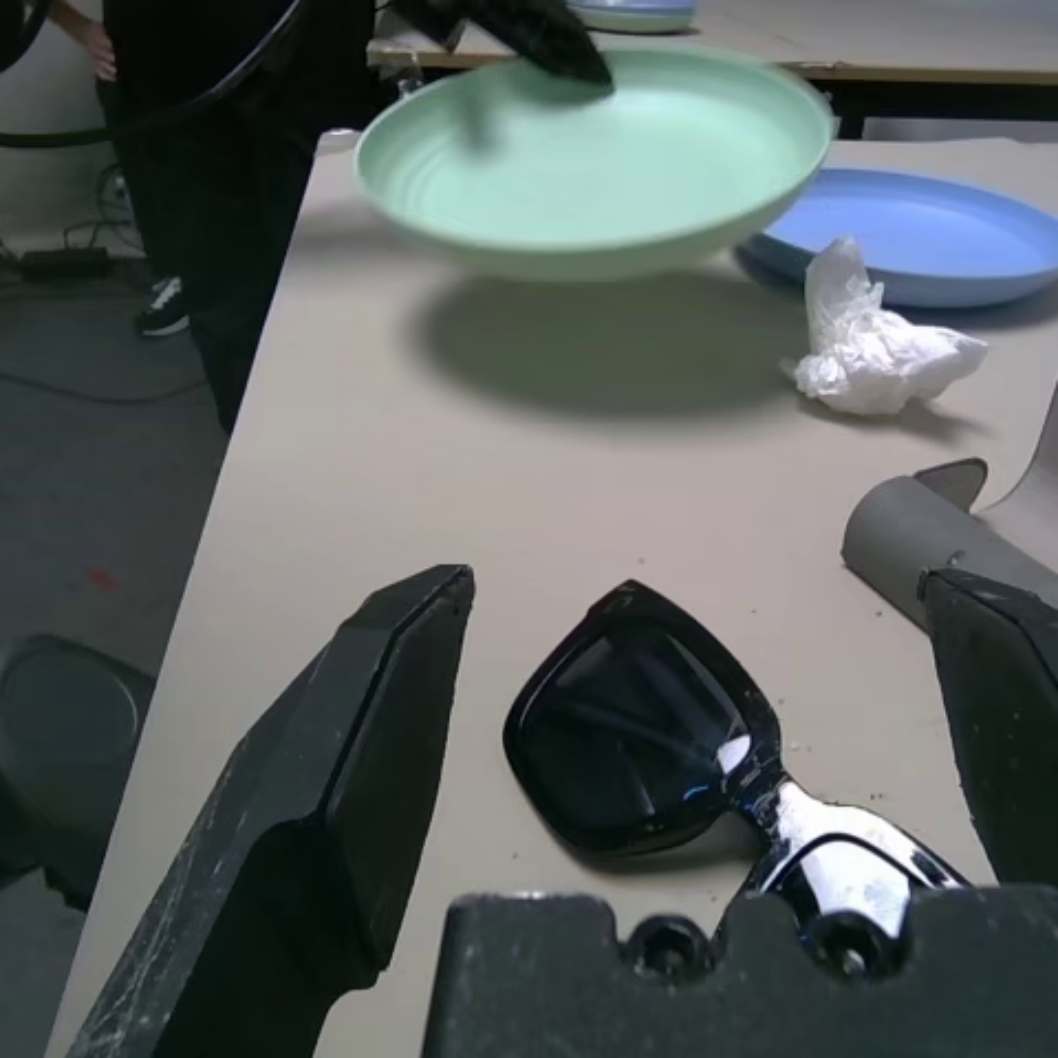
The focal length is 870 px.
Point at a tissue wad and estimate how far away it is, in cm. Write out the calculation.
Pixel: (873, 362)
Edges: (806, 301), (932, 398)
Size in pixels = √((932 − 806)² + (398 − 301)²) = 159 px
Actual size ≈ 6.0 cm
Distance = focal length × actual size ÷ size in pixels = 870 × 6.0 ÷ 159 = 32.8 cm
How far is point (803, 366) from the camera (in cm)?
33.2
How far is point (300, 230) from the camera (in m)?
0.450
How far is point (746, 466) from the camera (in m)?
0.295
